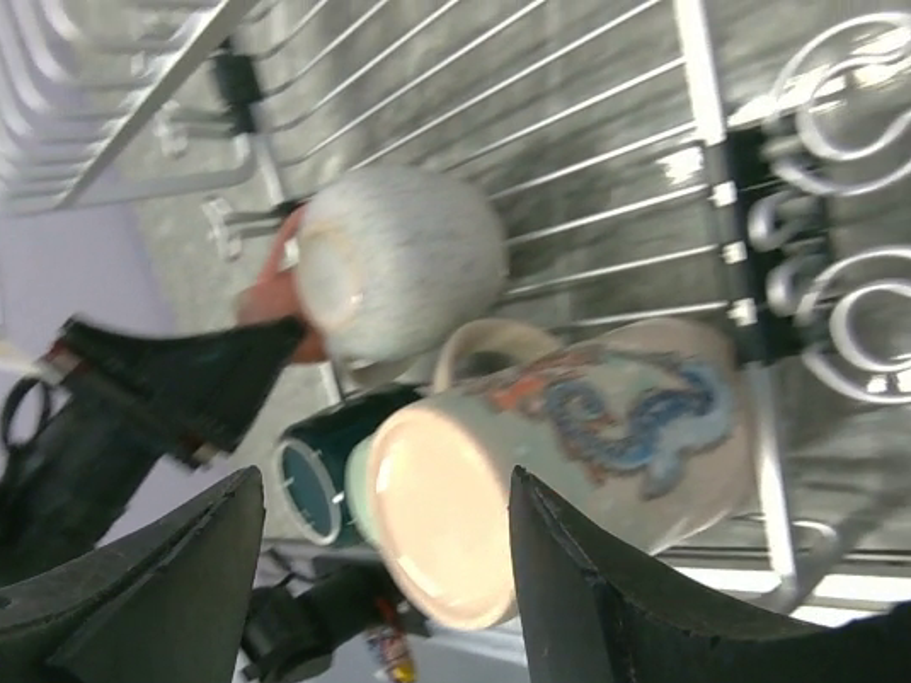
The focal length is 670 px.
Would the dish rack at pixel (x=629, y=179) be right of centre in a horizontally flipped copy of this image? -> No
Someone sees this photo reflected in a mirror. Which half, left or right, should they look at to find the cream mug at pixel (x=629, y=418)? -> Left
